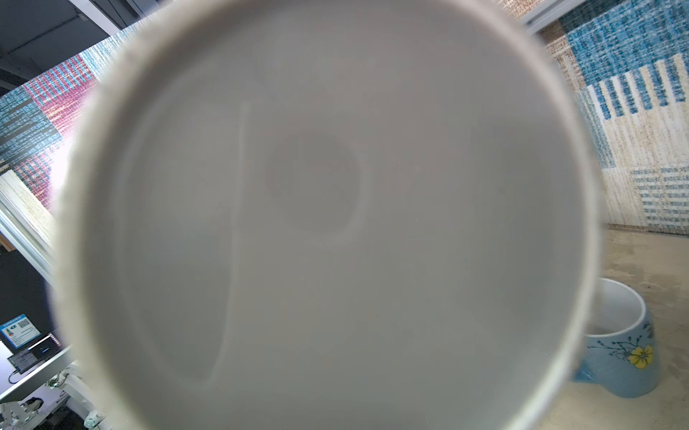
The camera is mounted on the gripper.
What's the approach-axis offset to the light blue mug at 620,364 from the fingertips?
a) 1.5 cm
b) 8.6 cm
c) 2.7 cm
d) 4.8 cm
b

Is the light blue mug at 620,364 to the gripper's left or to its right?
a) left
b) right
b

